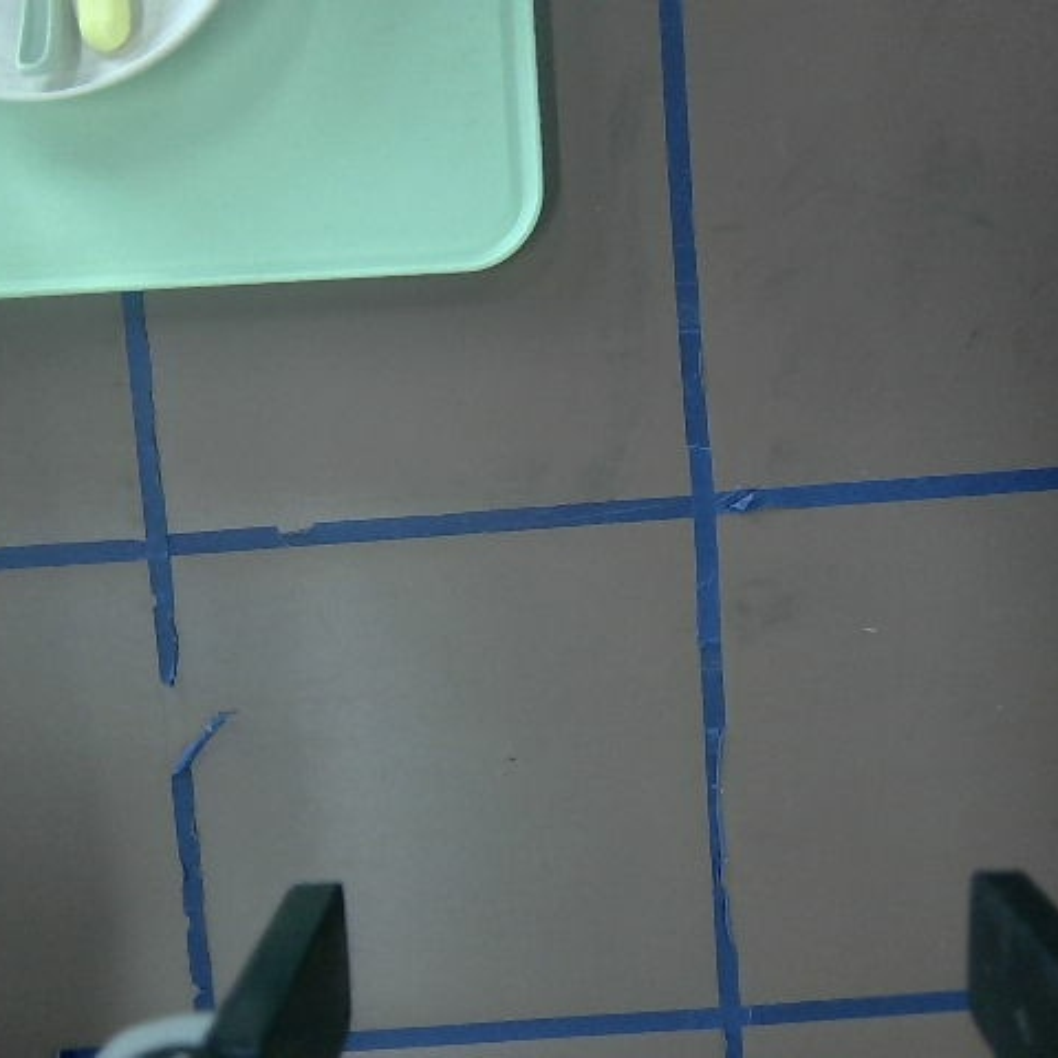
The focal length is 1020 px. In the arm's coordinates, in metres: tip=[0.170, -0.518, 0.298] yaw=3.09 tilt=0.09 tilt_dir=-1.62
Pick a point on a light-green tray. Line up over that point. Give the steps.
Light-green tray: at (318, 137)
Going straight down, the gripper lands at: (609, 648)
Gap right in the image ≈ -0.122 m
Gap up in the image ≈ 0.225 m
Image right, in the arm's axes = (cos(yaw), sin(yaw)) = (cos(3.09), sin(3.09)) = (-0.999, 0.052)
Image up, in the arm's axes = (-sin(yaw), cos(yaw)) = (-0.052, -0.999)
Move = gap right · image right + gap up · image up = -0.122 · (-0.999, 0.052) + 0.225 · (-0.052, -0.999) = (0.110, -0.231) m
New position = tip + move = (0.170, -0.518) + (0.110, -0.231) = (0.280, -0.749) m
Distance to move = √(0.110² + (-0.231)²) = 0.256 m
Lined up to begin with (within 0.02 m)? 0.256 ≥ 0.02, so no
